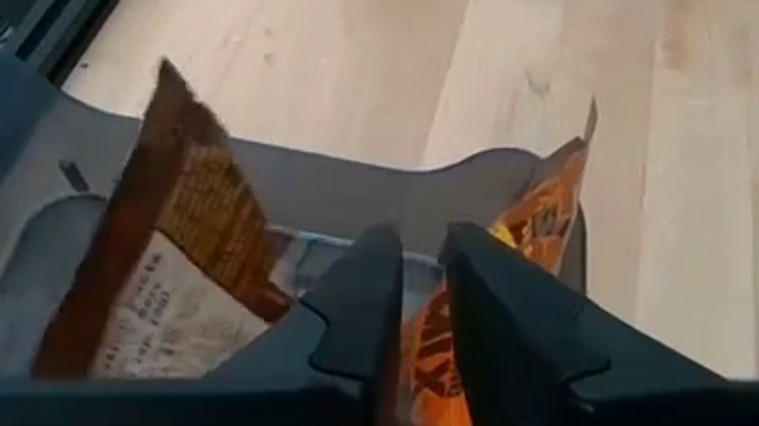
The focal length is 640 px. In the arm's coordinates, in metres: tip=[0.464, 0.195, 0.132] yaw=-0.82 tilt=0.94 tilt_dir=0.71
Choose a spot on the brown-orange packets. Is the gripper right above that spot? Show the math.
Brown-orange packets: at (166, 257)
Where the gripper would land: (371, 416)
Gap right in the image ≈ -0.051 m
Gap up in the image ≈ 0.011 m
Image right, in the arm's axes = (cos(yaw), sin(yaw)) = (cos(-0.82), sin(-0.82)) = (0.682, -0.731)
Image up, in the arm's axes = (-sin(yaw), cos(yaw)) = (0.731, 0.682)
Move = gap right × image right + gap up × image up = -0.051 × (0.682, -0.731) + 0.011 × (0.731, 0.682) = (-0.027, 0.045) m
Goal = tip + move = (0.464, 0.195) + (-0.027, 0.045) = (0.437, 0.240) m
Length of the move = √((-0.027)² + 0.045²) = 0.052 m
Lined up (within 0.02 m)? 0.052 ≥ 0.02, so no
